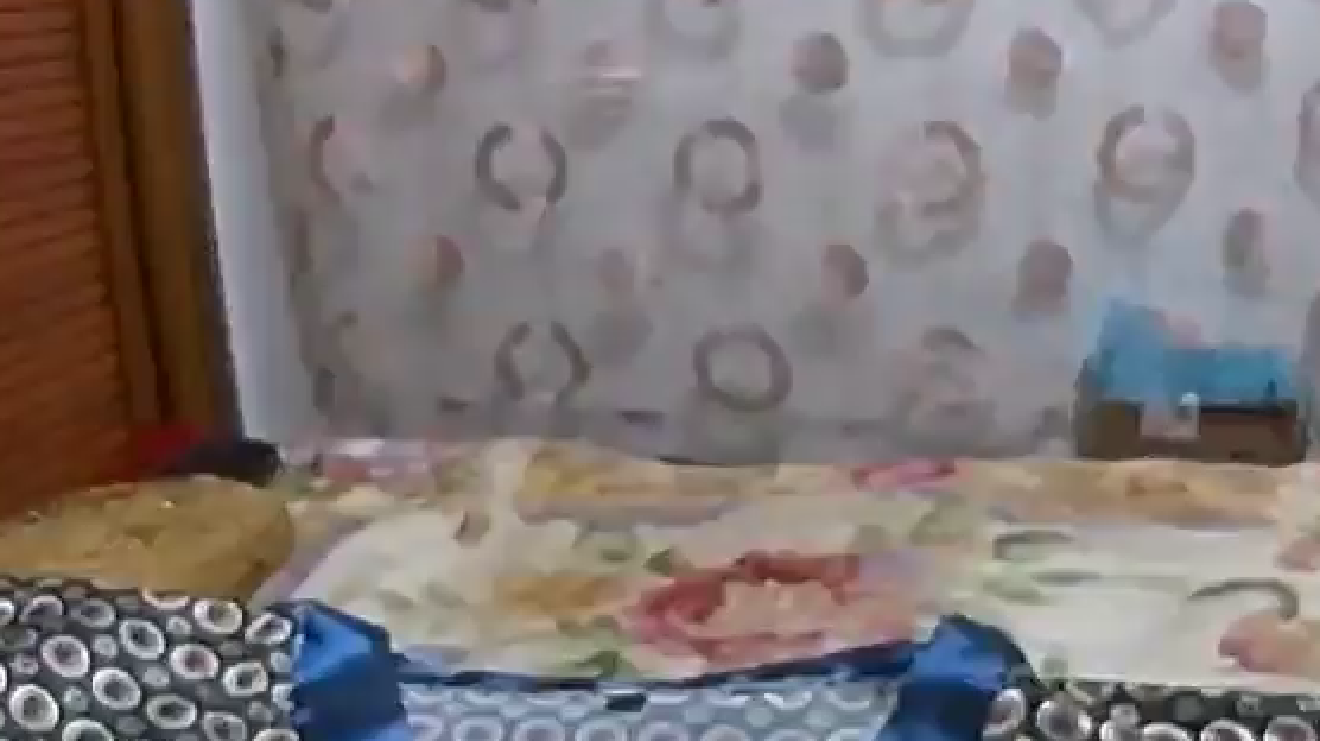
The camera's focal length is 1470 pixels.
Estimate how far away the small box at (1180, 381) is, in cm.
213.6
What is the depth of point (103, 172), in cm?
128.7
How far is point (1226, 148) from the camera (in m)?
2.02
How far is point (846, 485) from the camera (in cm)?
153.2
